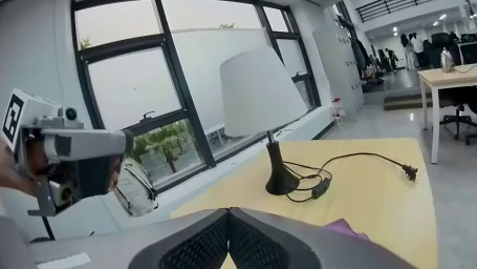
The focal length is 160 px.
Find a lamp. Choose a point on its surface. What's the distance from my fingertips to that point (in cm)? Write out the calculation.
Where the fingertips would meet: pixel (218, 205), depth ≈ 10.7 cm
Lamp: pixel (262, 100), depth ≈ 30.2 cm
Ahead = object depth − fingertip depth = 30.2 − 10.7 = 19.5 cm
Right of the fingertips ≈ 7.4 cm
Down from the fingertips ≈ -11.3 cm
Straight-line distance = √(ahead² + right² + down²) = √(19.5² + 7.4² + (-11.3)²) = 23.7 cm
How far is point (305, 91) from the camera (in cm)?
291.1
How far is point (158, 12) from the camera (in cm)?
141.0
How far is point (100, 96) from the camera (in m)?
1.20
